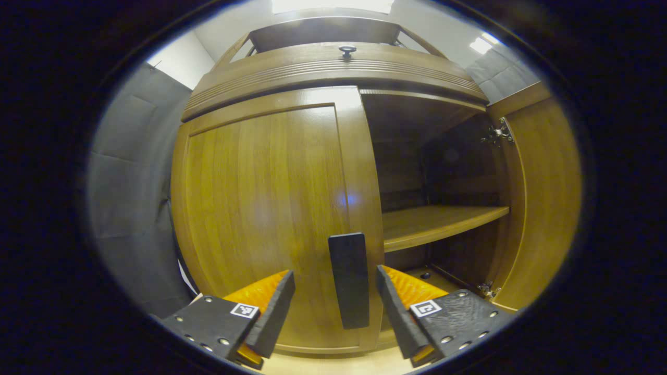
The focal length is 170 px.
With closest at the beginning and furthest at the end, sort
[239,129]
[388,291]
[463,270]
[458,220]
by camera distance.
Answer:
[388,291]
[239,129]
[458,220]
[463,270]

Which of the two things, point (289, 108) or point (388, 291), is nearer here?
point (388, 291)

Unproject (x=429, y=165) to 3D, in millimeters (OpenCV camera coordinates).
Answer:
(333, -99, 510)

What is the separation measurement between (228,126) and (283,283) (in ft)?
0.686

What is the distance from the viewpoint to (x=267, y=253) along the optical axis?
0.552 feet

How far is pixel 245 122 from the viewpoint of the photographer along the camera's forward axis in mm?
169

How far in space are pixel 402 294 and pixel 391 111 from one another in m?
0.299

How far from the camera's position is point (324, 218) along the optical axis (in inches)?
6.89

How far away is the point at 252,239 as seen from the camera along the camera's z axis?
0.168 meters

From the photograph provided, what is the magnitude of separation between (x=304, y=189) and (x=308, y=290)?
0.141 meters

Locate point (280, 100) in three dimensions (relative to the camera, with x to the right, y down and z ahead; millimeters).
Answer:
(-67, -128, 174)

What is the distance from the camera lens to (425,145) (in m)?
0.504

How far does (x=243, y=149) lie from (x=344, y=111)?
0.425 ft

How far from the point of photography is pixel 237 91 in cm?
17.3

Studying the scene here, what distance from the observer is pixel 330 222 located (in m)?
0.175

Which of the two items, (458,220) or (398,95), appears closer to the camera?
(398,95)

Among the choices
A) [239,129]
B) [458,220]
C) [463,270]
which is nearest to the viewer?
[239,129]

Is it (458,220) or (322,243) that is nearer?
(322,243)

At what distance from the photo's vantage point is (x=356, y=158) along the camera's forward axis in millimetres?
180

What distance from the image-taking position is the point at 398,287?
0.092m

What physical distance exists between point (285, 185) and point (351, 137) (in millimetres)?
95

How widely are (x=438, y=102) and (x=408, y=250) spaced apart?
1.956ft

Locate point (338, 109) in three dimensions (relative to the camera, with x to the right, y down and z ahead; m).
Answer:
(0.006, -0.109, 0.177)
